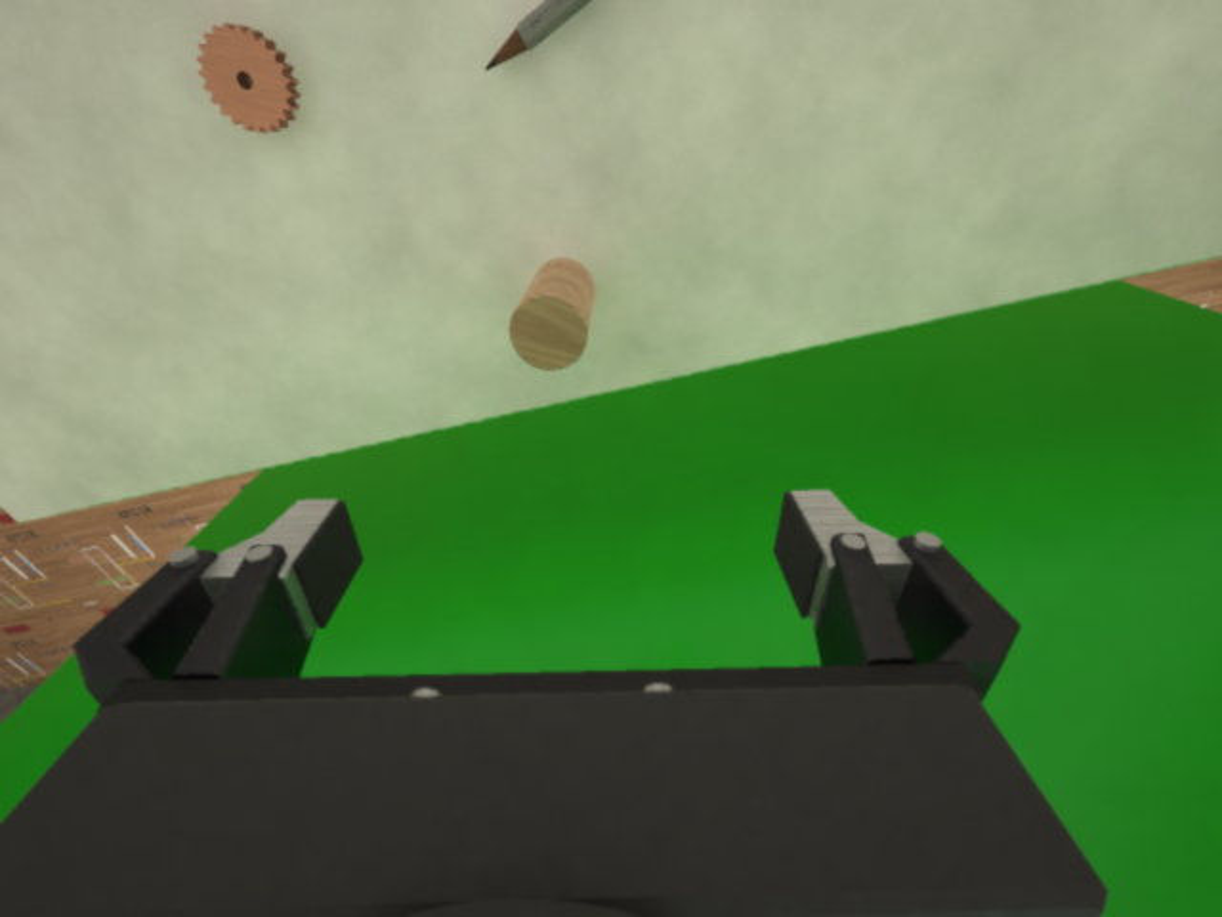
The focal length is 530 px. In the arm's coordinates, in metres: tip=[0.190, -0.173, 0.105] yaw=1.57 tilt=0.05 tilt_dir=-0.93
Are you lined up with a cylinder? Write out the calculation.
Cylinder: at (554, 316)
Where the gripper would land: (597, 307)
Offset right in the picture ~ -0.014 m
Offset up in the picture ~ 0.017 m
Picture right, in the arm's axes = (cos(yaw), sin(yaw)) = (cos(1.57), sin(1.57)) = (0.001, 1.000)
Picture up, in the arm's axes = (-sin(yaw), cos(yaw)) = (-1.000, 0.001)
Move = offset right * picture right + offset up * picture up = -0.014 * (0.001, 1.000) + 0.017 * (-1.000, 0.001) = (-0.017, -0.014) m
Goal = tip + move = (0.190, -0.173) + (-0.017, -0.014) = (0.173, -0.187) m
Distance to move = sqrt((-0.017)**2 + (-0.014)**2) = 0.022 m
Lined up (within 0.02 m)? 0.022 >= 0.02, so no
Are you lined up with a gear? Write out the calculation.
Gear: at (233, 69)
Where the gripper would land: (597, 307)
Offset right in the picture ~ -0.152 m
Offset up in the picture ~ 0.105 m
Picture right, in the arm's axes = (cos(yaw), sin(yaw)) = (cos(1.57), sin(1.57)) = (0.001, 1.000)
Picture up, in the arm's axes = (-sin(yaw), cos(yaw)) = (-1.000, 0.001)
Move = offset right * picture right + offset up * picture up = -0.152 * (0.001, 1.000) + 0.105 * (-1.000, 0.001) = (-0.105, -0.152) m
Goal = tip + move = (0.190, -0.173) + (-0.105, -0.152) = (0.085, -0.325) m
Distance to move = sqrt((-0.105)**2 + (-0.152)**2) = 0.185 m
Lined up (within 0.02 m)? 0.185 >= 0.02, so no
